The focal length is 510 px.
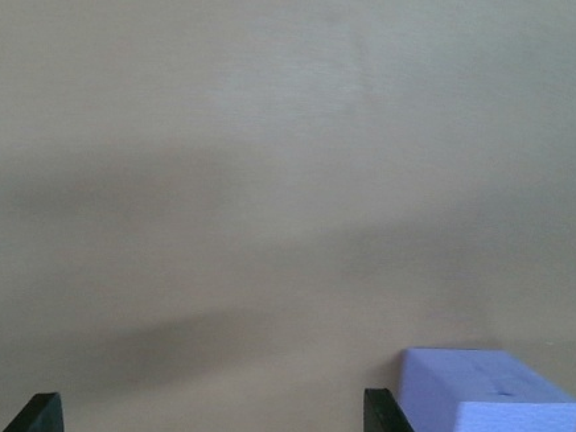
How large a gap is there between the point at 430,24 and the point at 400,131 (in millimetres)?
55

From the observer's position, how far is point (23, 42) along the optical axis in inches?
9.01

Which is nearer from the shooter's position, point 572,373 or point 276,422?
point 276,422

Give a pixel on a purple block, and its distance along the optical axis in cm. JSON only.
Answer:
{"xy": [496, 403], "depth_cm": 23.7}

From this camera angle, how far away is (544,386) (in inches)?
10.20

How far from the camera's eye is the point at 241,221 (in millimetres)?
260

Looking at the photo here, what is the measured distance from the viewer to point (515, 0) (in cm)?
26.7

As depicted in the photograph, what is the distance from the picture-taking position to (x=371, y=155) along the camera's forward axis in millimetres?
267

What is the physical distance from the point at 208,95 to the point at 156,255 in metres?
0.084

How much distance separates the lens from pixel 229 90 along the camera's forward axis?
249 millimetres

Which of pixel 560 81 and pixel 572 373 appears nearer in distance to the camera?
pixel 560 81

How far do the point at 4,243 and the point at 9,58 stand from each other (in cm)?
8.9

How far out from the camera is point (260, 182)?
259mm

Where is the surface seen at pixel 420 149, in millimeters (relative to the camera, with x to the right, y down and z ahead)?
(68, -34, 271)

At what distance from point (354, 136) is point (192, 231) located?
96 millimetres

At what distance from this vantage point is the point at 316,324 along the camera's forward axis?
27.6 centimetres

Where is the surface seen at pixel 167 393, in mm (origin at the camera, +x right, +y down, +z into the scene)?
(-65, 95, 269)
